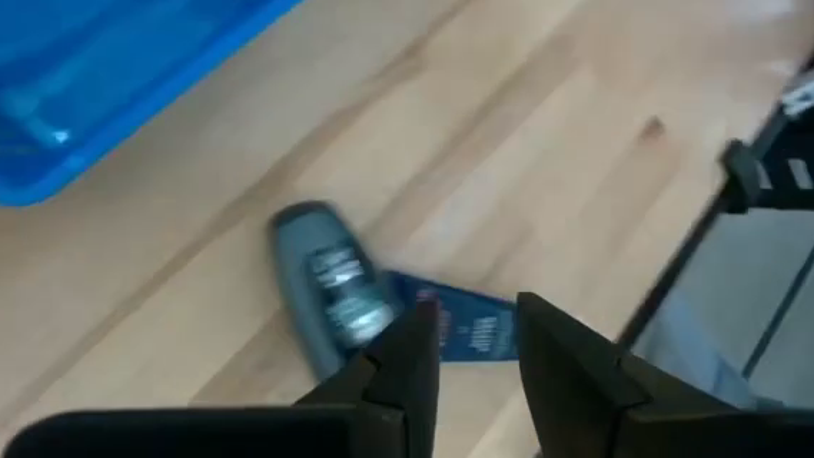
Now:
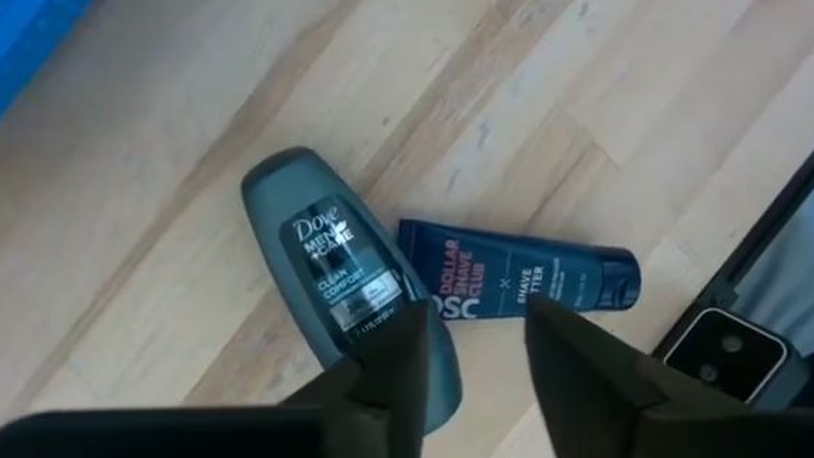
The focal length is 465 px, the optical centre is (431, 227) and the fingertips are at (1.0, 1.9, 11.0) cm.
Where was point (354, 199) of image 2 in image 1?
[359, 246]
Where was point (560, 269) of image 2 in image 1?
[507, 320]
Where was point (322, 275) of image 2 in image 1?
[330, 302]
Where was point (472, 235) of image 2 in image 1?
[441, 288]
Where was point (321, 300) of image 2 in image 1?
[328, 322]
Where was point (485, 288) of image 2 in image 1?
[450, 332]
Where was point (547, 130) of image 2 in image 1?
[498, 213]
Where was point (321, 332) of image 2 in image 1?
[324, 350]
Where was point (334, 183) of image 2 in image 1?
[344, 232]
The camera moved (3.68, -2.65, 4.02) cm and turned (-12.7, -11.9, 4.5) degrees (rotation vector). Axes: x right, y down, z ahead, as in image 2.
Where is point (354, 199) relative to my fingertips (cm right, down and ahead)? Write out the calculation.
Match in image 1: (359, 246)
Lens distortion: small
Corrected for the turn = (359, 246) rotated by (12.7, 11.9, -4.5) degrees = (454, 144)
Shift in x = 454 − 354 = 100 px
Pixels from centre = 454 − 431 = 23 px
Depth = (focal length × move right − pixels from centre × move ahead) / shift = (465 × 3.68 − 23 × 4.02) / 100 = (1711.2 − 92.46) / 100 = 1618.74 / 100 = 16.2 cm
Right of the camera = (x − centre x) × depth / focal length = (354 − 431) × 16.2 / 465 = -2.7 cm
Down from the camera = (y − centre y) × depth / focal length = (199 − 227) × 16.2 / 465 = -1.0 cm
From the fingertips = (right, down, depth) − fingertips = (-2.7, -1.0, 16.2) − (1.0, 1.9, 11.0) = (-3.7, -2.9, 5.2) cm
If I closed now, would that point be between the fingertips? no
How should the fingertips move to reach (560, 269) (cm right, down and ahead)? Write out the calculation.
Match in image 1: (507, 320)
Lens distortion: small
Corrected for the turn = (507, 320) rotated by (12.7, 11.9, -4.5) degrees = (612, 207)
Shift in y = 207 − 269 = -62 px
Pixels from centre = 207 − 227 = -20 px
Depth = (focal length × move down − pixels from centre × move ahead) / shift = (465 × (-2.65) − (-20) × 4.02) / (-62) = (-1232.25 − (-80.4)) / (-62) = -1151.85 / (-62) = 18.6 cm
Right of the camera = (x − centre x) × depth / focal length = (560 − 431) × 18.6 / 465 = 5.2 cm
Down from the camera = (y − centre y) × depth / focal length = (269 − 227) × 18.6 / 465 = 1.7 cm
From the fingertips = (right, down, depth) − fingertips = (5.2, 1.7, 18.6) − (1.0, 1.9, 11.0) = (4.2, -0.2, 7.6) cm
If I closed now, would that point be between the fingertips? no
